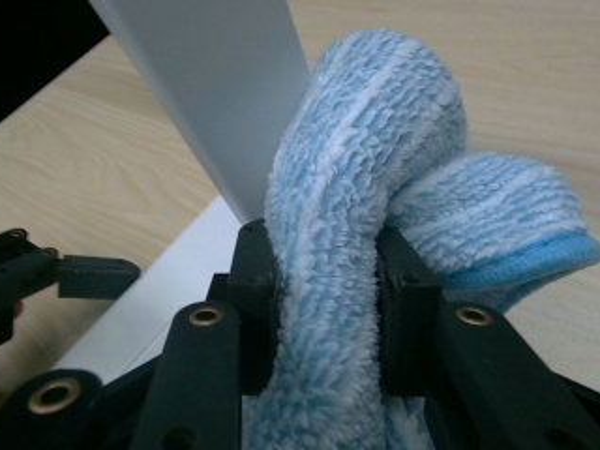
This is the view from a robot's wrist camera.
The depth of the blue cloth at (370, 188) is 3 inches.
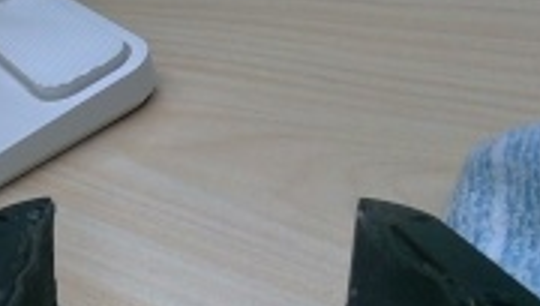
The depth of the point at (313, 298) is 7 inches.
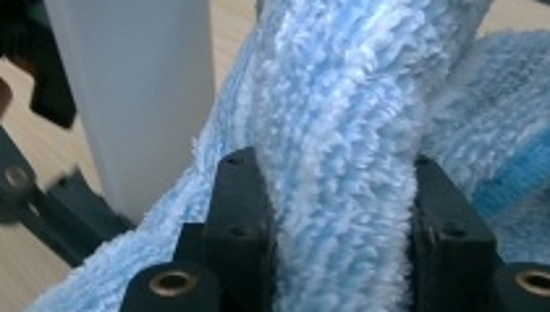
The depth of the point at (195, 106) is 6 inches.
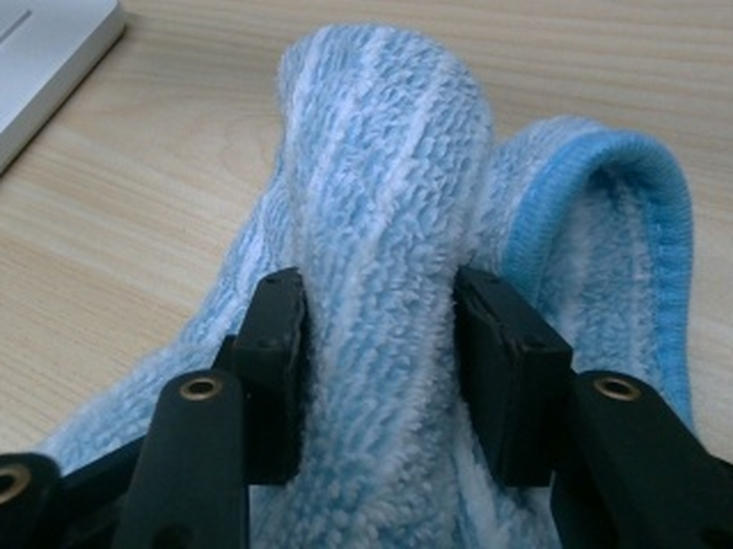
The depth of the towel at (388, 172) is 3 inches.
